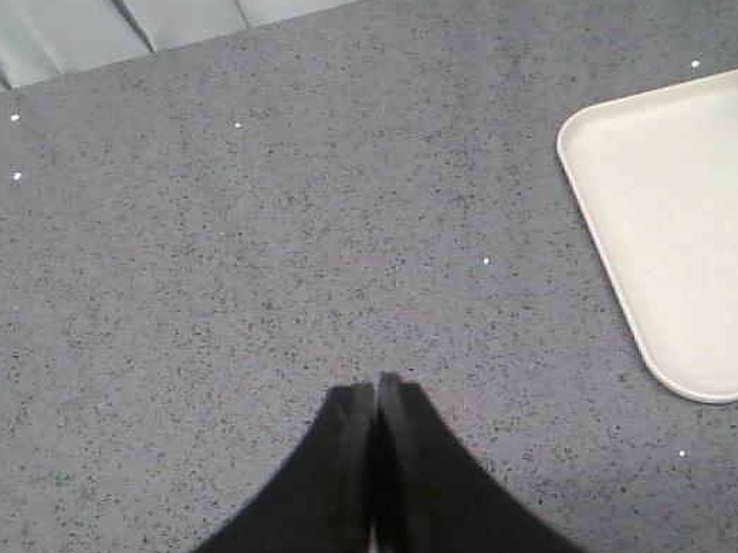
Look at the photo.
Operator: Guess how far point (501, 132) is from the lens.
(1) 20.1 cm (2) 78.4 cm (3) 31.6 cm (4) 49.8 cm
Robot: (4)
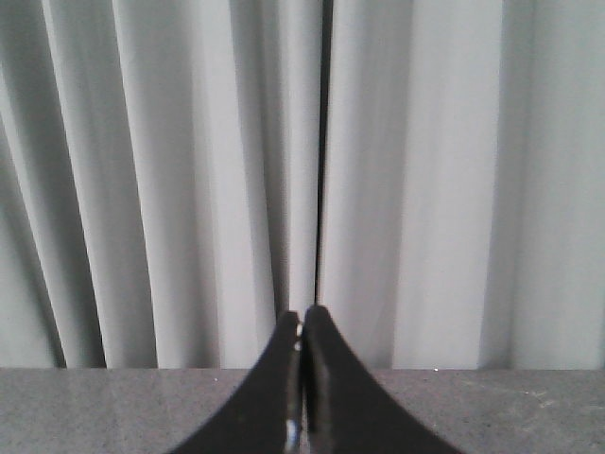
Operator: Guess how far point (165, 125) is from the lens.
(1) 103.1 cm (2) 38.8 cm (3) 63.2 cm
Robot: (3)
